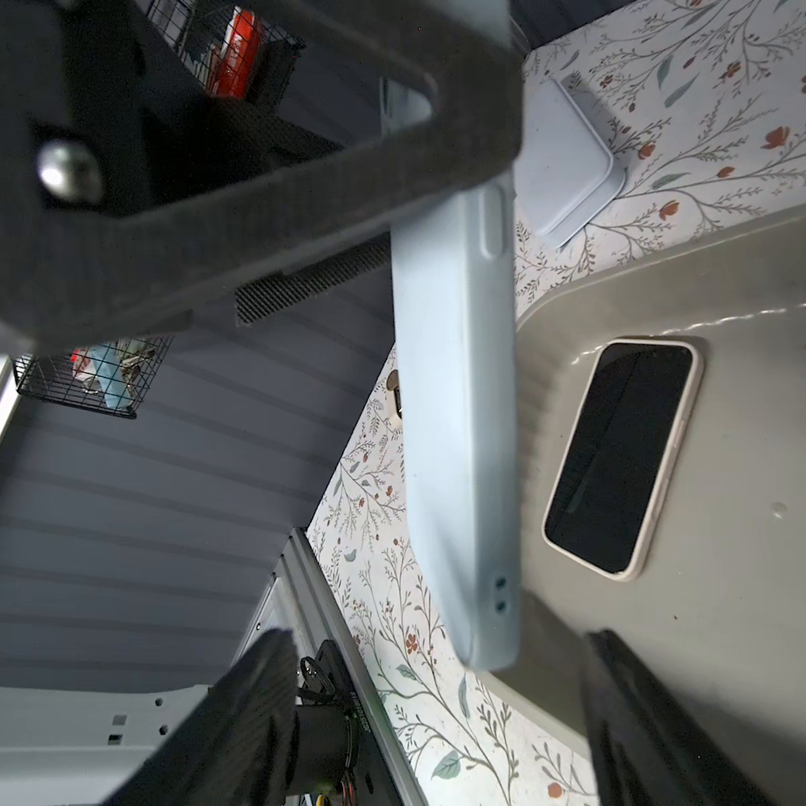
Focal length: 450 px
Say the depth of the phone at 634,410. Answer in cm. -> 31.1 centimetres
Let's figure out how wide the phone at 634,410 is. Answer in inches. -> 2.9 inches
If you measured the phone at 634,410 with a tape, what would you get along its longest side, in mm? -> 154 millimetres
